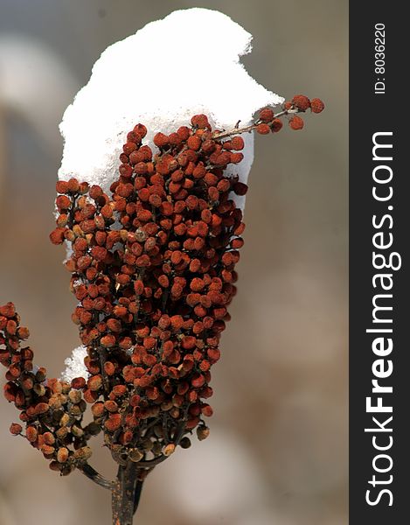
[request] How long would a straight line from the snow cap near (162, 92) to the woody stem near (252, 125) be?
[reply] 3 centimetres or so.
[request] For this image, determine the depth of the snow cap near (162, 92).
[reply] The camera is 38 centimetres from the snow cap near (162, 92).
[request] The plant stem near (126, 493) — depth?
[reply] I'd say 40 centimetres.
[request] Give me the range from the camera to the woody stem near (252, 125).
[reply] Looks like 37 centimetres.
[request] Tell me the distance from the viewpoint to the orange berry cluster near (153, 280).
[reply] Approximately 37 centimetres.
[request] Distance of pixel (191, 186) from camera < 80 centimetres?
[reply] yes
